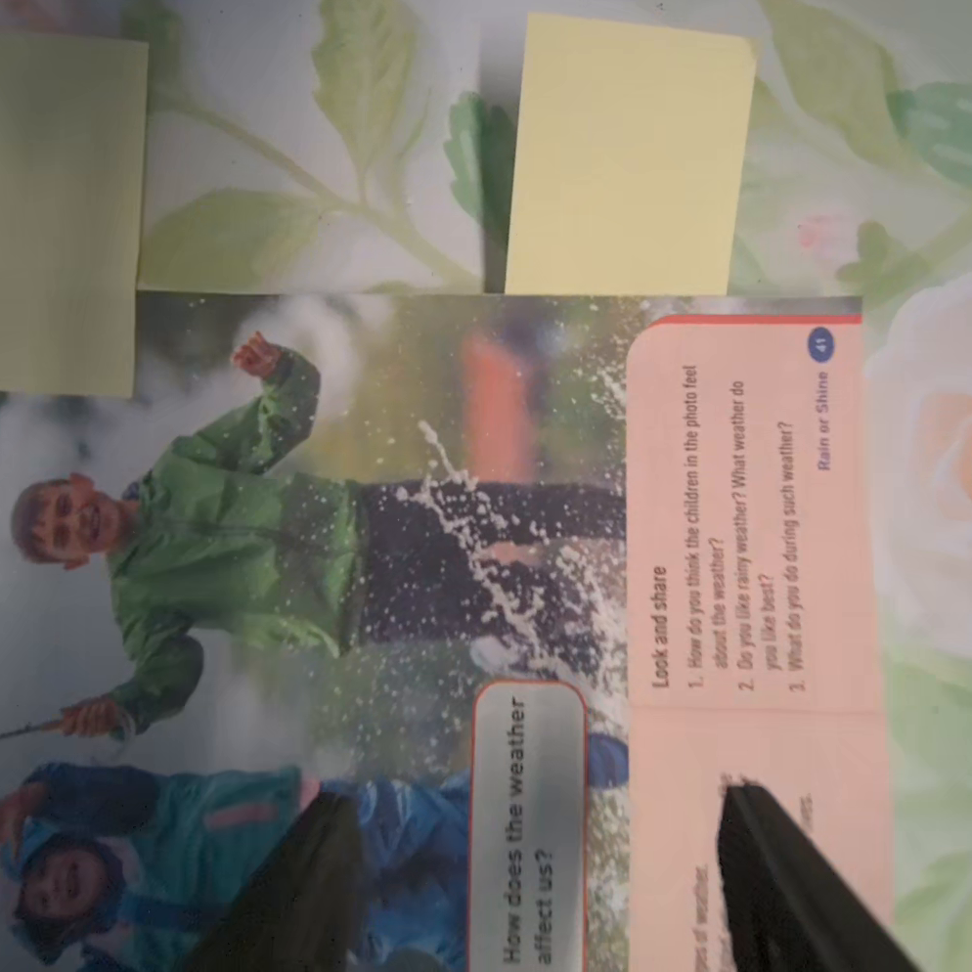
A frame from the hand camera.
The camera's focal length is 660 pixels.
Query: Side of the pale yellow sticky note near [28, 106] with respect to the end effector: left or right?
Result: Left
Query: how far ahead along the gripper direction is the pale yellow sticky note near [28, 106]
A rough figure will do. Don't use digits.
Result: Five inches
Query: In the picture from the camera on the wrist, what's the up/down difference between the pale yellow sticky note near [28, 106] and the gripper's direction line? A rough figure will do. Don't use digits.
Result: Up by three inches
